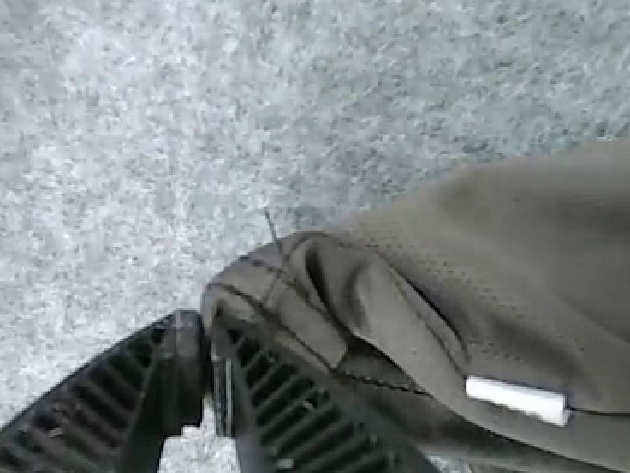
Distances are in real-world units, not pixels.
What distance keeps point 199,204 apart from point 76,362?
46 mm

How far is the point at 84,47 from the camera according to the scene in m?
0.148

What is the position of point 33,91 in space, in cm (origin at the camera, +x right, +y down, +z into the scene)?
(-5.6, -2.9, 15.0)

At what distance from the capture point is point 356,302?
151mm

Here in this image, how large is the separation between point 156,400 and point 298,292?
0.043m

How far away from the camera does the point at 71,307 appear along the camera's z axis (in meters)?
0.166

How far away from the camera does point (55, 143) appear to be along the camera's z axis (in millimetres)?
154

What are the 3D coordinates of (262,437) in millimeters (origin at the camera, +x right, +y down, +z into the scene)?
(-7, 26, 101)

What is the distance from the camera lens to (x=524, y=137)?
15.8 cm

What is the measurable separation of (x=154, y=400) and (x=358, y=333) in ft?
0.169

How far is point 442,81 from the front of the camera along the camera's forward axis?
154mm

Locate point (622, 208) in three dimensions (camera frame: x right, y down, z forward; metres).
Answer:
(0.054, -0.005, 0.146)

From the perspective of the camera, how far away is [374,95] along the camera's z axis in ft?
0.505

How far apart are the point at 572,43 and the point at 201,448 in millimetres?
116

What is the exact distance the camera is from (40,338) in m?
0.168

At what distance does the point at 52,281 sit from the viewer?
164 mm

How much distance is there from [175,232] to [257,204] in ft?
0.060

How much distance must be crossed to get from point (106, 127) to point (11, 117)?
0.020m
